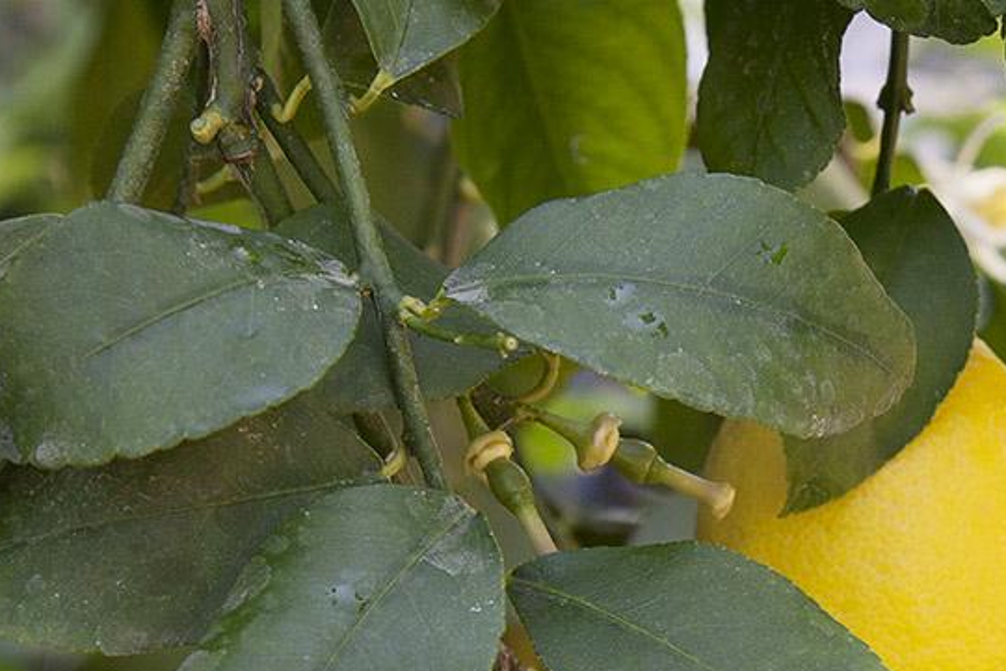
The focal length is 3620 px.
width of the green leaf at [703, 298]?
A: 3 centimetres
B: 2 centimetres
A
Give the true size of the green leaf at [703, 298] along its longest axis.
A: 12 centimetres
B: 6 centimetres
C: 3 centimetres
B
Tell me how far into the scene the green leaf at [703, 298] sits, measured from the camera.
A: 81 centimetres
B: 49 centimetres
B
